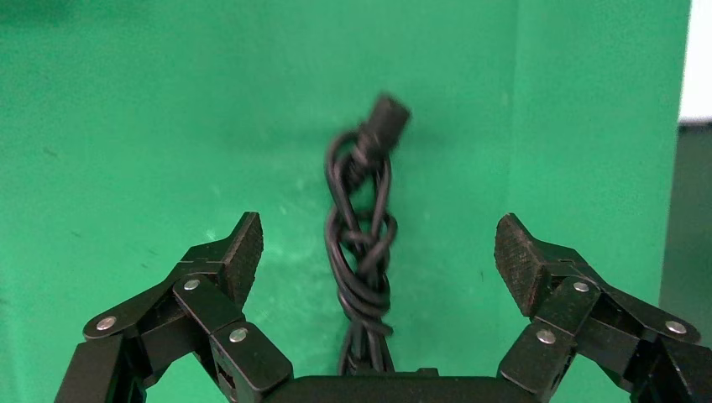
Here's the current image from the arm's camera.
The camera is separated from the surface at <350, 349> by 24.9 cm.
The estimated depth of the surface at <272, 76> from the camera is 22.5 cm.
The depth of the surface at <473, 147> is 23.0 cm.
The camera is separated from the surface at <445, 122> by 22.9 cm.
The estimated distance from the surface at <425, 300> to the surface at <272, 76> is 17.8 cm.
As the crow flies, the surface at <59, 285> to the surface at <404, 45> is 27.6 cm.
